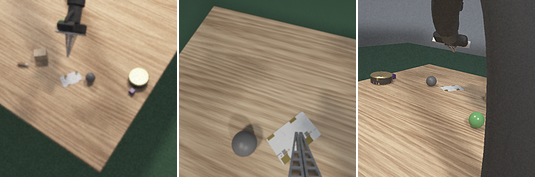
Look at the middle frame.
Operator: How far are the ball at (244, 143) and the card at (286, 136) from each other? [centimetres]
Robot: 7.9 cm
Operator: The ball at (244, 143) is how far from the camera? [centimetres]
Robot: 24.3 cm
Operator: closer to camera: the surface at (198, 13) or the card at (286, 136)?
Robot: the card at (286, 136)
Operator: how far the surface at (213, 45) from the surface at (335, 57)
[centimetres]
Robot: 28.8 cm
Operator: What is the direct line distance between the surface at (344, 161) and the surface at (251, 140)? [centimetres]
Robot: 16.2 cm
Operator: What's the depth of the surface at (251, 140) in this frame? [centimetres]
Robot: 24.8 cm
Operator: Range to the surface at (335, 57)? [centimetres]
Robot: 33.0 cm
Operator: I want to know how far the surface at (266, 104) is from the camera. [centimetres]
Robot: 30.8 cm
